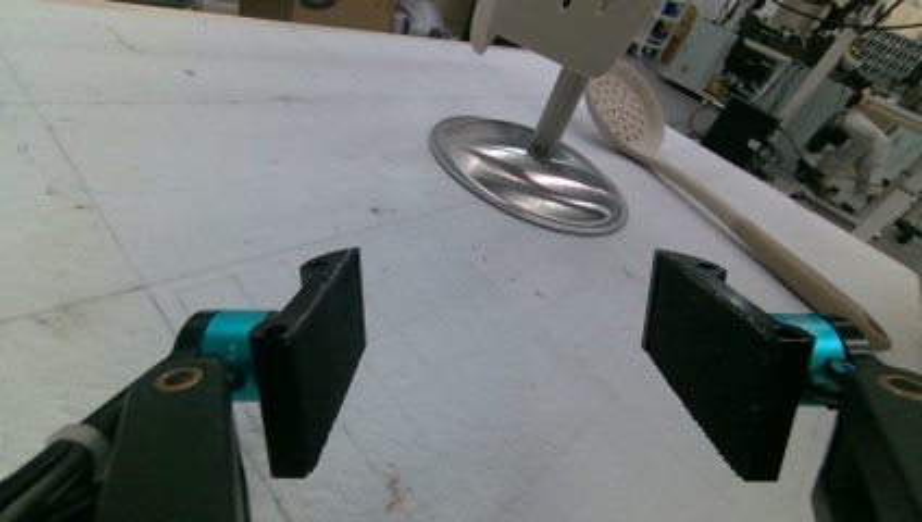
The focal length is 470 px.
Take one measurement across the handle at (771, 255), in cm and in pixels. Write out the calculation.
Physical span ≈ 22.9 cm
Edge pixels: (636, 150), (888, 347)
Apparent span = √((888 - 636)² + (347 - 150)²) = 320 px
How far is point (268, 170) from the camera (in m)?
0.228
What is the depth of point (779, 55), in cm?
322.1
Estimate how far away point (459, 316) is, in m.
0.195
